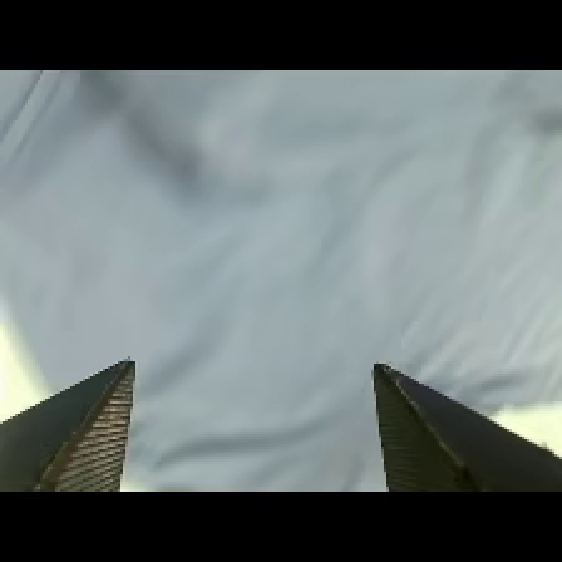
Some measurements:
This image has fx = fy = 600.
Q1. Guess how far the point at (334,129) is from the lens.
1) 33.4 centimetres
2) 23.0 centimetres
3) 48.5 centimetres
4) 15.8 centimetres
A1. 2)

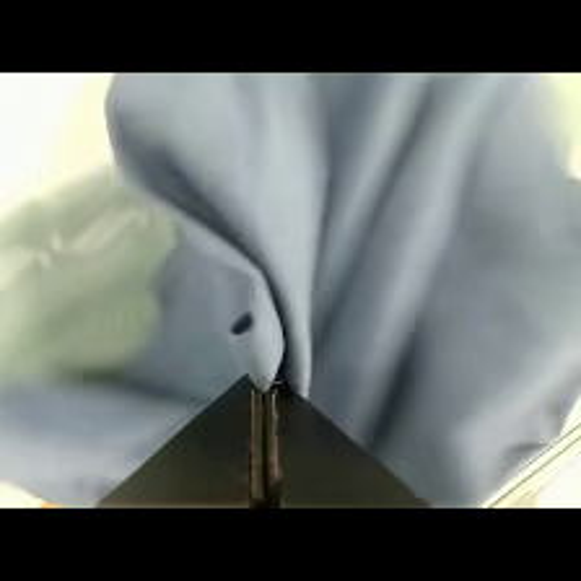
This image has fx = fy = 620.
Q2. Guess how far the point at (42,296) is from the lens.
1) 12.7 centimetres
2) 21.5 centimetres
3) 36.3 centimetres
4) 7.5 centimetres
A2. 2)

